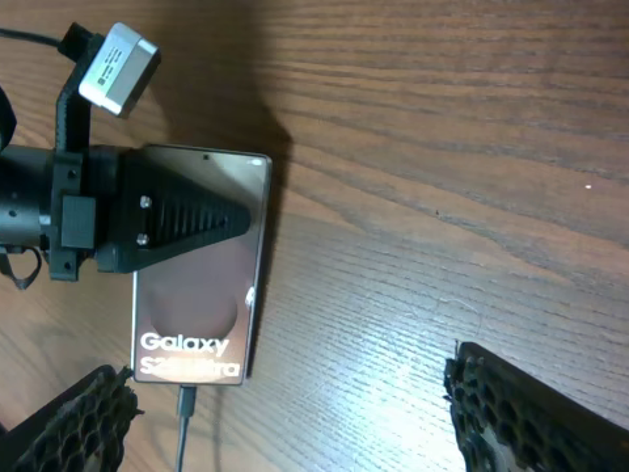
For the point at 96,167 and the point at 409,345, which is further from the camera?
the point at 409,345

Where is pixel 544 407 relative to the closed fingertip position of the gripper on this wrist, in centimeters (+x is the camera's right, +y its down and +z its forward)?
(4.5, -0.8, -2.5)

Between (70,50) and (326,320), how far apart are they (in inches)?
8.40

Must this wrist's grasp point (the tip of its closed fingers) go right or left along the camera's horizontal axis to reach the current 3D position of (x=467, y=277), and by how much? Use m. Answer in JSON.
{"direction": "right", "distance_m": 0.086}

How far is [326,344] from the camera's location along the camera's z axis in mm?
266

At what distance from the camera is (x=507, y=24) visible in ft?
0.669

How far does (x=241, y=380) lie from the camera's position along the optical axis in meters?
0.295

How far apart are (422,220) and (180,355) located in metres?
0.177

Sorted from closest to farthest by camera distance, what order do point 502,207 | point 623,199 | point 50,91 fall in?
point 623,199
point 502,207
point 50,91

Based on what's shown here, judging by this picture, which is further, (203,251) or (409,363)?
(203,251)

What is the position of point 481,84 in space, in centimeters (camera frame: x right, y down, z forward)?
(7.9, -7.3, 21.1)

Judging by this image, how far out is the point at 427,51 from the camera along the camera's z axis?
0.222m

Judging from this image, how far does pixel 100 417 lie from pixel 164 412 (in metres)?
0.305

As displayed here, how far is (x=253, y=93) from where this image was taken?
27.8 centimetres

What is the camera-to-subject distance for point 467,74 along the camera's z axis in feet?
0.703

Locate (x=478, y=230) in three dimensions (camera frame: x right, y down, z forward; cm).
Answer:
(8.0, -0.3, 21.7)

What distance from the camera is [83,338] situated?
0.410 m

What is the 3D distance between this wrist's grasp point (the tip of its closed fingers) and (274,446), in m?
0.228

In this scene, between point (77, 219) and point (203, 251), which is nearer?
point (77, 219)

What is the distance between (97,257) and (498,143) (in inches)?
8.34

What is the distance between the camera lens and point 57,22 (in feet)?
1.282

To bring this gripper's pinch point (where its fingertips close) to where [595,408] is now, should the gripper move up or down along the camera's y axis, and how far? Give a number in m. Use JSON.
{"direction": "down", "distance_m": 0.042}

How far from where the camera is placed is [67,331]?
42.5 cm

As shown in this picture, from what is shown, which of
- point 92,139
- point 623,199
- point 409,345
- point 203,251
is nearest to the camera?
point 623,199

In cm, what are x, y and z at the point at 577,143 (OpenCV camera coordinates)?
(11.3, -4.0, 19.5)

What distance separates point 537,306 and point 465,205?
0.057 meters

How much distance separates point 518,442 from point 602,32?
19.0cm
